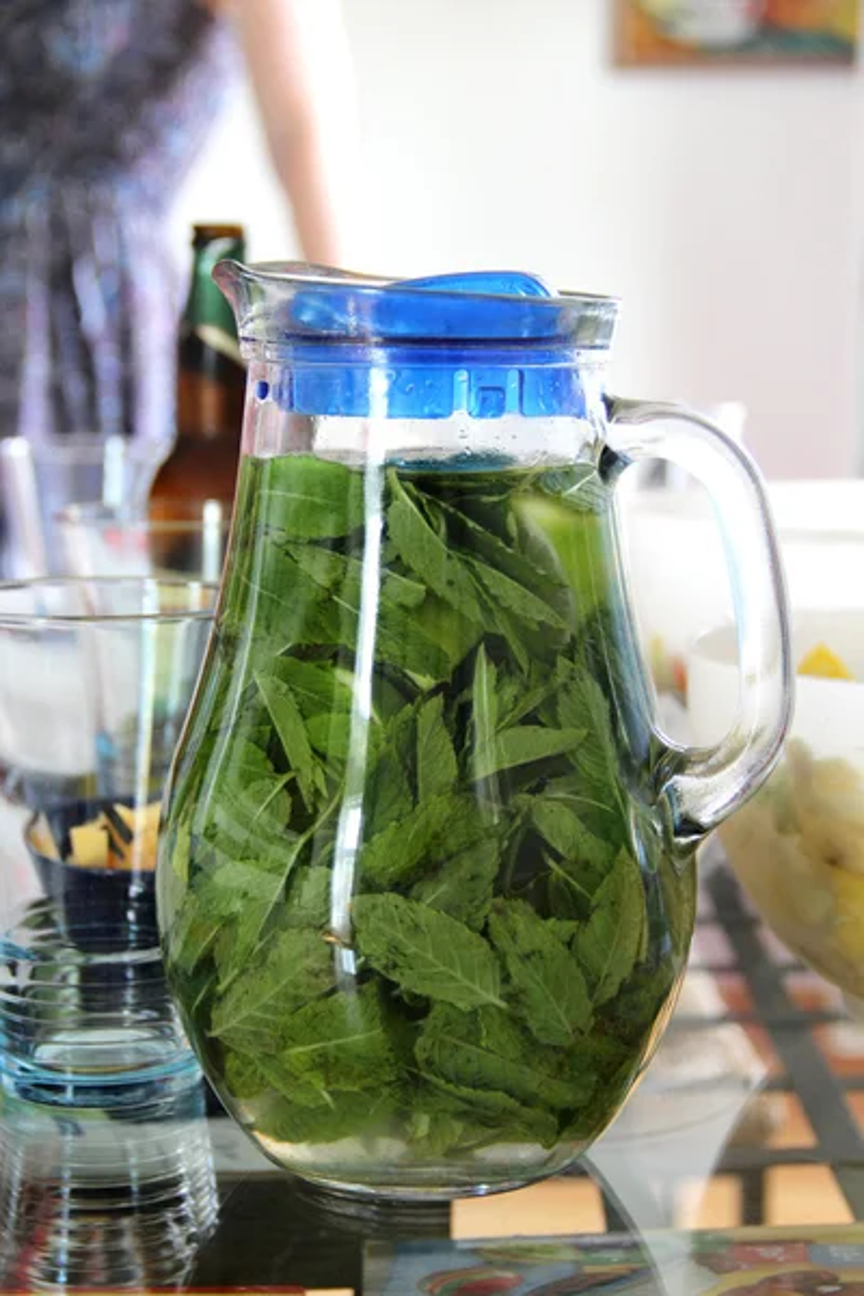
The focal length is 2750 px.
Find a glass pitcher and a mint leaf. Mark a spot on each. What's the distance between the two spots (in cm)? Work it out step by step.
Glass pitcher: pixel (443, 737), depth ≈ 70.9 cm
Mint leaf: pixel (495, 1059), depth ≈ 71.3 cm
Offset in the image plane ≈ 8.5 cm
Depth offset = 71.3 − 70.9 = 0.4 cm
Total distance = √(offset in the image plane² + depth offset²) = √(8.5² + 0.4²) = 8.5 cm
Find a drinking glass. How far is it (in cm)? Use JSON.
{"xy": [143, 541], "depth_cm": 102.5}
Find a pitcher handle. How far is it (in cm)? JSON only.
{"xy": [752, 608], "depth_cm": 74.6}
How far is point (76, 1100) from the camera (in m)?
0.806
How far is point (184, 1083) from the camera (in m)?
0.824
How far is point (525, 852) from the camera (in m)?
0.712
